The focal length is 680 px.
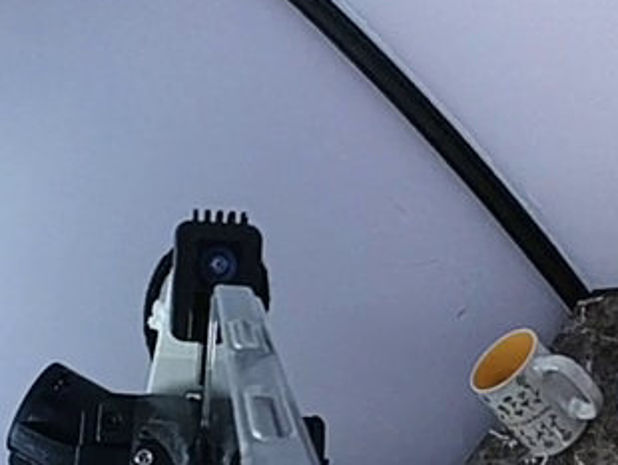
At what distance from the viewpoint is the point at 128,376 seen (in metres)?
0.73

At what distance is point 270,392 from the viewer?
0.370ft

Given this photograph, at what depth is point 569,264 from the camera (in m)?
0.93

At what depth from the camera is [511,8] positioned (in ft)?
2.24

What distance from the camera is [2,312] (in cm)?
69.8

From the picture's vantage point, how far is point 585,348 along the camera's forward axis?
0.80 m

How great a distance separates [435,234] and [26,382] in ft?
1.79

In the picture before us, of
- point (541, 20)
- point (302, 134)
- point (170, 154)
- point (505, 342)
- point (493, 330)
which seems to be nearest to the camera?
point (541, 20)

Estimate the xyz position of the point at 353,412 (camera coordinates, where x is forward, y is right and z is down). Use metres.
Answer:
(0.823, 0.058, 0.219)

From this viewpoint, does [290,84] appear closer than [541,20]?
No

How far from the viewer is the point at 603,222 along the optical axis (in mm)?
814

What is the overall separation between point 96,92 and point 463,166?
1.583ft

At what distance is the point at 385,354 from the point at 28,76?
0.55 metres

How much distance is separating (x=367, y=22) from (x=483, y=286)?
0.38m

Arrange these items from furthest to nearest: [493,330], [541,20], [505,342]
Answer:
[493,330], [505,342], [541,20]

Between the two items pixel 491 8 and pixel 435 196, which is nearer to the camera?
pixel 491 8

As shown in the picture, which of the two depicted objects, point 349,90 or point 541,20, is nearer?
point 541,20

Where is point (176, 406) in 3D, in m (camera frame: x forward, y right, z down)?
(0.234, -0.047, 0.062)

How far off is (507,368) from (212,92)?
47.3cm

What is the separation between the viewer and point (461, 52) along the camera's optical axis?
0.79 metres

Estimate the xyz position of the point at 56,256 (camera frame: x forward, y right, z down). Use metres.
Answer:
(0.729, -0.282, 0.025)

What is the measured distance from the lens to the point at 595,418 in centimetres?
68.8

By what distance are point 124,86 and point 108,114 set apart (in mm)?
41
